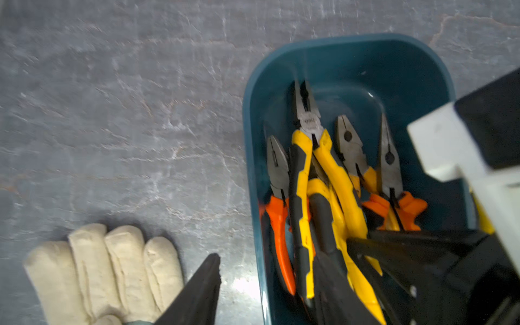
Considering only the image's vertical axis, the way the cream work glove @ (103, 279) lies from the dark teal storage box @ (367, 75) is down.
Carrying the dark teal storage box @ (367, 75) to the cream work glove @ (103, 279) means a horizontal move to the left in the frame.
